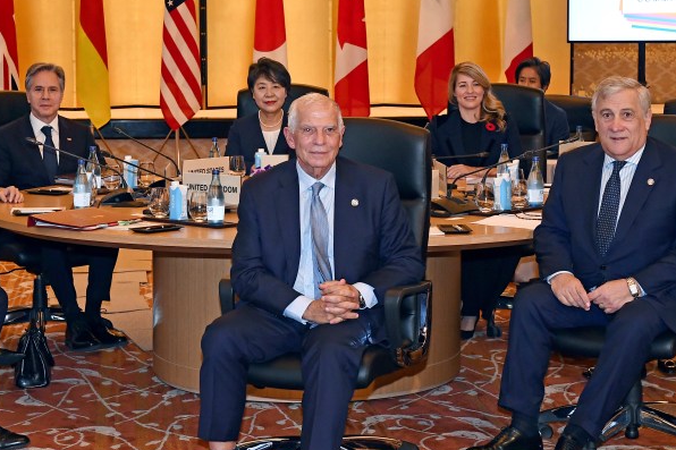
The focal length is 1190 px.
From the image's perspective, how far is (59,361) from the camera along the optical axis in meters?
5.36

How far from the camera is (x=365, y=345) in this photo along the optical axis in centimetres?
367

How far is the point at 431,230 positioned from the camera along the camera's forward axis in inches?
170

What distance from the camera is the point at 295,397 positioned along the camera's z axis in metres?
4.66

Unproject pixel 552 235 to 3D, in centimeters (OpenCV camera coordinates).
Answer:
(75, 3, 418)

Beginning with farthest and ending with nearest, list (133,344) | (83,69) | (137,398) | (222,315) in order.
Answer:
(83,69)
(133,344)
(137,398)
(222,315)

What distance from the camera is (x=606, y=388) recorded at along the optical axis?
3.88 m

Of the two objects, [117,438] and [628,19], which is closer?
[117,438]

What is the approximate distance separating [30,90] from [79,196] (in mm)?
949

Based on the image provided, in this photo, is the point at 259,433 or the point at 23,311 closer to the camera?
the point at 259,433

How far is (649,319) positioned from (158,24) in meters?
5.54

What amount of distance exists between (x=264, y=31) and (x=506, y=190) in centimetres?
382

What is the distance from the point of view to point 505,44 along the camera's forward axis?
856cm

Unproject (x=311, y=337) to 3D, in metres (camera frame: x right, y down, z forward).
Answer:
(-0.08, 0.33, 3.57)

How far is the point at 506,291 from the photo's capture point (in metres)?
6.76

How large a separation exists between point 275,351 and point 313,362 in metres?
0.21

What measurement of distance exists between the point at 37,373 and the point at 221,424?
5.41ft

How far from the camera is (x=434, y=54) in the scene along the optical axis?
8.33 meters

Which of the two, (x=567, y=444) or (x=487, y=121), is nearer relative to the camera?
(x=567, y=444)

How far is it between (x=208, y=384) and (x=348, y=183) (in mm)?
773

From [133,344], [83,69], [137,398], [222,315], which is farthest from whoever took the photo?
[83,69]

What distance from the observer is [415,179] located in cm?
393

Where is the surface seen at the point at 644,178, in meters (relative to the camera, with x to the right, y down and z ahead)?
(1.02, -0.16, 4.02)
